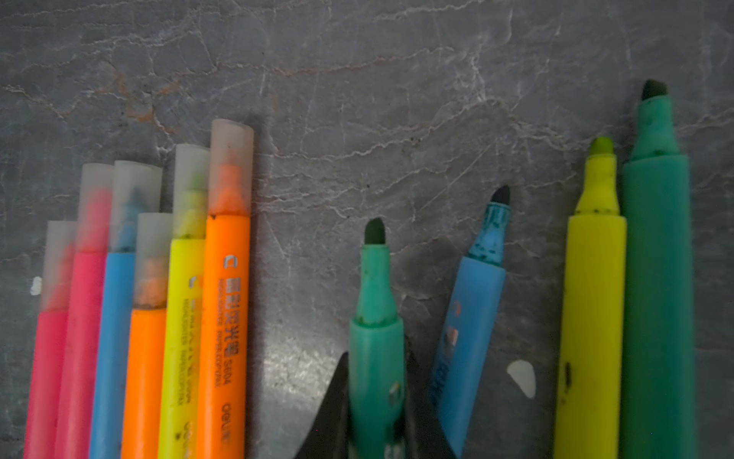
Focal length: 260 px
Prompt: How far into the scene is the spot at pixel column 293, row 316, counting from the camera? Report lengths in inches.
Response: 4.1 in

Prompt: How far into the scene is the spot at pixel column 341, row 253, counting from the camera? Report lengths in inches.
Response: 4.1 in

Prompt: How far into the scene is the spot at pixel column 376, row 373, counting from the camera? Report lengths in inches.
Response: 2.6 in

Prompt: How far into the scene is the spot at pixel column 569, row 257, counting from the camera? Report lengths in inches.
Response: 3.5 in

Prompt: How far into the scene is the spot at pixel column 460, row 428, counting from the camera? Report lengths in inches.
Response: 3.3 in

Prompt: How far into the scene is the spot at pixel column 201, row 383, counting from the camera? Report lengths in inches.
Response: 3.7 in

